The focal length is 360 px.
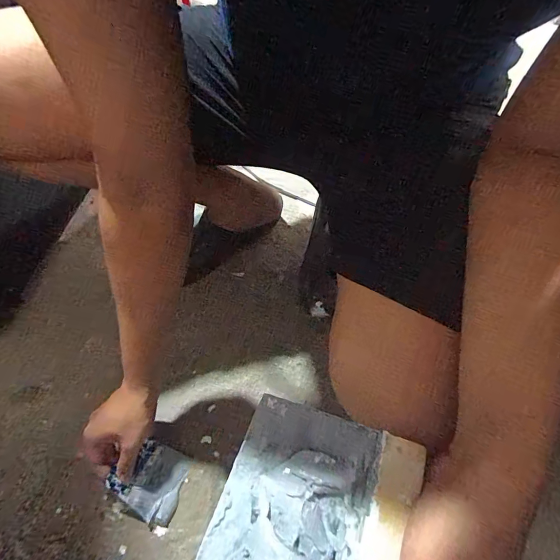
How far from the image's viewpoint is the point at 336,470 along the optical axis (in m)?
0.23

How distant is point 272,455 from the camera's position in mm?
238

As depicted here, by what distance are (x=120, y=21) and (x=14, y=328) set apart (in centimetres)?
57.6

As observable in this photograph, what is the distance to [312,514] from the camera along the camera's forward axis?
21.1 cm

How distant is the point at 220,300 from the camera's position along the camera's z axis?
0.69 metres

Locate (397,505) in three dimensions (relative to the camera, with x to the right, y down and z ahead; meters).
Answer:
(0.070, 0.134, 0.213)

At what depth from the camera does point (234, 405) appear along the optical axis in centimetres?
58.9

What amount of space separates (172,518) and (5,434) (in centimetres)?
31.4

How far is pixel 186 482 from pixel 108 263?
13.72 inches

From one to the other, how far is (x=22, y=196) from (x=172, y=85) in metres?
0.46

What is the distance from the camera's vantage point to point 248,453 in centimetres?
24.1

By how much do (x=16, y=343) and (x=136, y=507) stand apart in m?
0.36

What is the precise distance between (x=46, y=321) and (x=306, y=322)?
48.0 centimetres

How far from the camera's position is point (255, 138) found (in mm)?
471

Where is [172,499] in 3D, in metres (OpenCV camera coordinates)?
(-0.155, 0.316, 0.515)

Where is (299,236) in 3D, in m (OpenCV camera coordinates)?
(0.041, -0.093, 0.758)

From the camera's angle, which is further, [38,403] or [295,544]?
[38,403]

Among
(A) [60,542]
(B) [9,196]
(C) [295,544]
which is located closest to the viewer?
(C) [295,544]

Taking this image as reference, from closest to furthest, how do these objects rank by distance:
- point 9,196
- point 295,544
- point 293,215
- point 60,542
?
point 295,544 → point 60,542 → point 9,196 → point 293,215

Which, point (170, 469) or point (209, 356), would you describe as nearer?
point (170, 469)

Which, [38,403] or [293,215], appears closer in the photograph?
[38,403]

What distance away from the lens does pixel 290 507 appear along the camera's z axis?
207 millimetres

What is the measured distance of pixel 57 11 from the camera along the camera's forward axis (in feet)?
0.82
